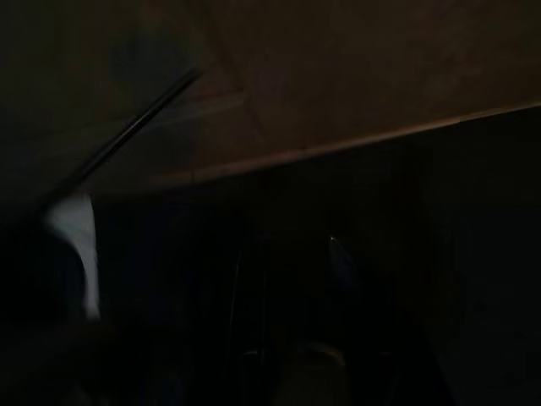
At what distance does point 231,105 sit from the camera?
1.413ft

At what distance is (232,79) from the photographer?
0.38 metres

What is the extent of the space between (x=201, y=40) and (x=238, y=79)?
0.08m

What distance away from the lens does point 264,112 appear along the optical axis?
18.24 inches

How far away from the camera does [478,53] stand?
403 millimetres

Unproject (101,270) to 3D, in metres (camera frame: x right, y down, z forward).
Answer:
(-0.379, 0.169, 0.767)

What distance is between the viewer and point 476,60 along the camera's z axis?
41.7cm

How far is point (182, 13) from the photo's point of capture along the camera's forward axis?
274mm

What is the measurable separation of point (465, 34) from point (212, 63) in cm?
27.2

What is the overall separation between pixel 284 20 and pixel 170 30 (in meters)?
0.10

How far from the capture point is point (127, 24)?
10.84 inches

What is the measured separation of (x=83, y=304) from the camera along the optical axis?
0.76 m

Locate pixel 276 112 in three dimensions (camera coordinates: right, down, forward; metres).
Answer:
(0.012, -0.116, 0.469)

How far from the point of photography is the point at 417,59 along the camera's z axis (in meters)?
0.40

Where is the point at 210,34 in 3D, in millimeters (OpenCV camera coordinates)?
(-51, -144, 302)
